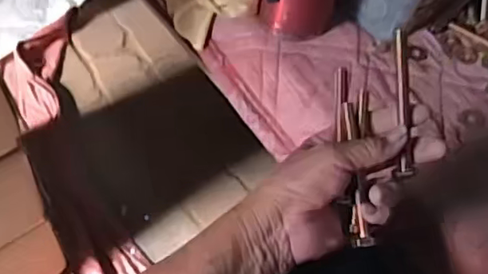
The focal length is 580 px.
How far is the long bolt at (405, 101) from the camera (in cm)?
40.1
